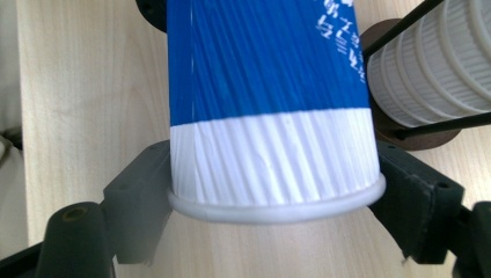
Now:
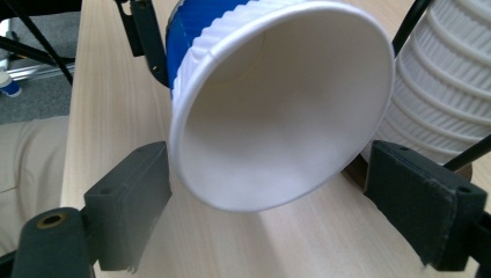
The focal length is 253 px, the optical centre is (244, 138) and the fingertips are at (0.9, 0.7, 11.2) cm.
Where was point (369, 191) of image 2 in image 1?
[386, 169]
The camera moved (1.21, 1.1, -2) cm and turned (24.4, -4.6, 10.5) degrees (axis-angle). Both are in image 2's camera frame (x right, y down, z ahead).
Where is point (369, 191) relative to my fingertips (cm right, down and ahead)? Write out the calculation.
Same point in image 1: (386, 169)
Lens distortion: small
Corrected for the turn = (386, 169) rotated by (-24.4, 4.6, -10.5) degrees = (452, 261)
Shift in x = 452 - 369 = 83 px
Pixels from centre = 452 - 244 = 208 px
Depth = (focal length × move right - pixels from centre × move ahead) / shift = (253 × 1.21 - 208 × (-2)) / 83 = (306.13 - (-416)) / 83 = 722.13 / 83 = 8.7 cm
Right of the camera = (x - centre x) × depth / focal length = (369 - 244) × 8.7 / 253 = 4.3 cm
Down from the camera = (y - centre y) × depth / focal length = (191 - 138) × 8.7 / 253 = 1.8 cm
Offset = (right, down, depth) - fingertips = (4.3, 1.8, 8.7) - (0.9, 0.7, 11.2) = (3.4, 1.1, -2.5) cm
If I closed now, would that point be between the fingertips? maybe
